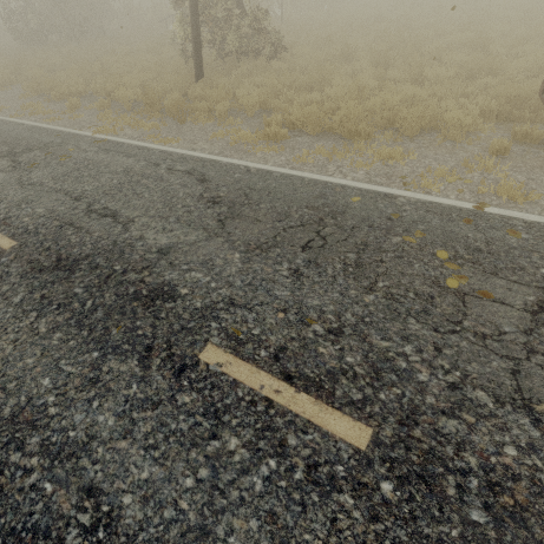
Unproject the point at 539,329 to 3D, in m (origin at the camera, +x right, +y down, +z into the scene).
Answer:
(2.25, 0.46, 3.55)

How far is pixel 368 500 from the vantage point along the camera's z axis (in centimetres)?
261

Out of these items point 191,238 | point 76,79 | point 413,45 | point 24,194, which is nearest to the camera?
point 191,238

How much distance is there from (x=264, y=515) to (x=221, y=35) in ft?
44.2

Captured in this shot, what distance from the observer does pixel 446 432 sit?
2905 mm

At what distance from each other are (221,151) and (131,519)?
6.34 meters

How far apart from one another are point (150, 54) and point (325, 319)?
16440 mm

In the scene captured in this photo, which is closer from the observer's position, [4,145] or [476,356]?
[476,356]

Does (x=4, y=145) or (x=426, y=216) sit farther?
(x=4, y=145)

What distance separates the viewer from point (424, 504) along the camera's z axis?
2.59 m

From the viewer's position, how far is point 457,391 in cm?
314

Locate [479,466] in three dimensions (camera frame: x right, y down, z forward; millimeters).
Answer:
(1316, 1232, 2740)

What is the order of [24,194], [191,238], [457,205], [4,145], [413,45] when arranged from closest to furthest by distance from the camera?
[191,238], [457,205], [24,194], [4,145], [413,45]

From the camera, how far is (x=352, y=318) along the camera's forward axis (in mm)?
3712

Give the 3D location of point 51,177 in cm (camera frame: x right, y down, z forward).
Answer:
(-415, -177, 656)

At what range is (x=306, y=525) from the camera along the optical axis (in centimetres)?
252

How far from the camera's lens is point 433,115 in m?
7.52

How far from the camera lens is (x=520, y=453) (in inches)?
110

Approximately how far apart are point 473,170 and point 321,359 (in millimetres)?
4580

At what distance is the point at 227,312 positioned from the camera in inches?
151

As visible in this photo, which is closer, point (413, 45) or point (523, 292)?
point (523, 292)

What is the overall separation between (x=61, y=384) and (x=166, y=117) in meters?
8.05

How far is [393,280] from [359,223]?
3.63ft
